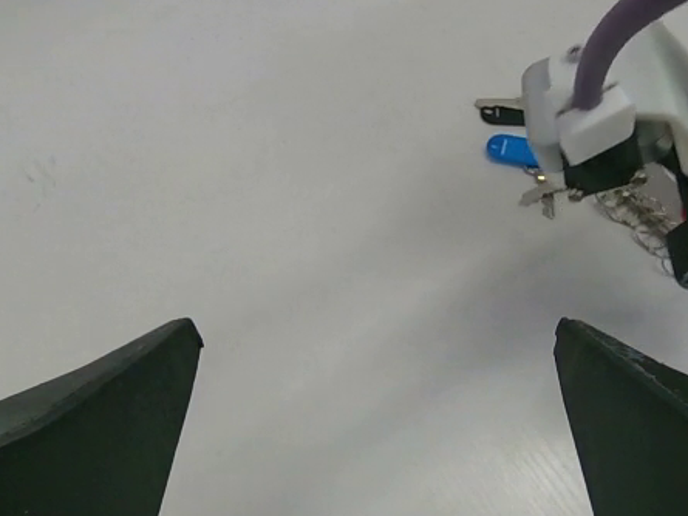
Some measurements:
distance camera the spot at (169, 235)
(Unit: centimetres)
41.8 cm
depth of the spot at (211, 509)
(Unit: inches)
13.1 in
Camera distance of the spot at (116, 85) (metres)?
0.490 m
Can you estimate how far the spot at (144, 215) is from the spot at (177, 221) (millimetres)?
25 mm
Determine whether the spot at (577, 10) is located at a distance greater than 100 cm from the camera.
No
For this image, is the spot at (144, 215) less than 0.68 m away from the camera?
Yes
